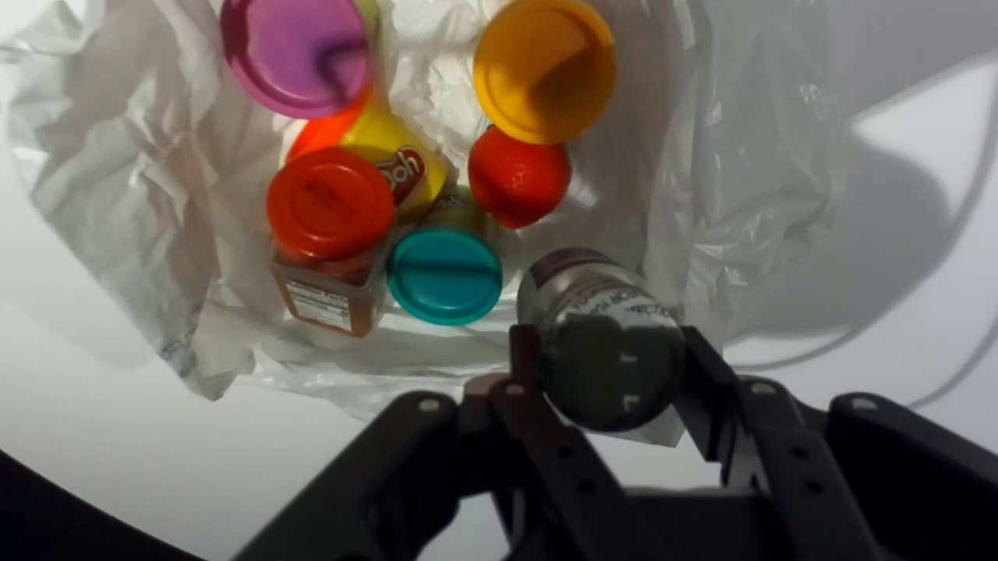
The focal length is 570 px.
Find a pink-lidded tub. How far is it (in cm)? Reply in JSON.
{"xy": [296, 54], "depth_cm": 19.9}
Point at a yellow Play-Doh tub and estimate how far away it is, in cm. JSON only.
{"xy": [390, 157], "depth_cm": 23.3}
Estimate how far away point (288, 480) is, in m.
0.421
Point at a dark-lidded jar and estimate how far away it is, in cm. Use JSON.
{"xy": [581, 284], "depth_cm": 15.9}
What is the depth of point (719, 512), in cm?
9.2
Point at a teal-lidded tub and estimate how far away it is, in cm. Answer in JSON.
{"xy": [444, 276], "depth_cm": 24.3}
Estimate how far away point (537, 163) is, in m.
0.233
